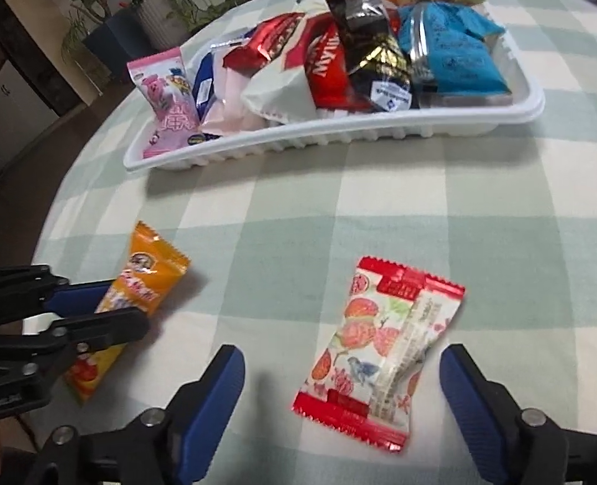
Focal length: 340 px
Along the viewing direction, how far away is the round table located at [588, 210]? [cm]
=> roughly 11.7 centimeters
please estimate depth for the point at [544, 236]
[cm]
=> roughly 12.1 centimeters
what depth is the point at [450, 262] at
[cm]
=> roughly 13.3 centimeters
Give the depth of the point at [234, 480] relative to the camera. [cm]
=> roughly 11.7 centimeters
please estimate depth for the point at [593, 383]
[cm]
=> roughly 8.3 centimeters
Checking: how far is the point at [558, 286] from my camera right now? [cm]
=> roughly 10.9 centimeters
